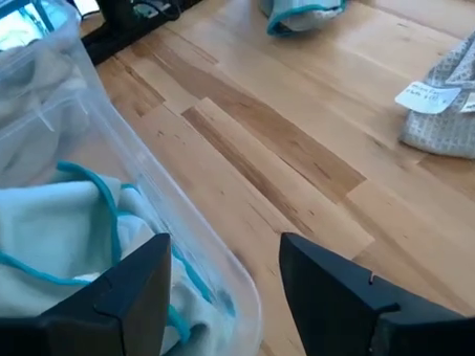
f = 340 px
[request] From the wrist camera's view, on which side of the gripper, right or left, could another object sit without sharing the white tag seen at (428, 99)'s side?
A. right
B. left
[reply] B
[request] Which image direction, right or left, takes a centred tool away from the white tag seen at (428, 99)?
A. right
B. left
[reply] B
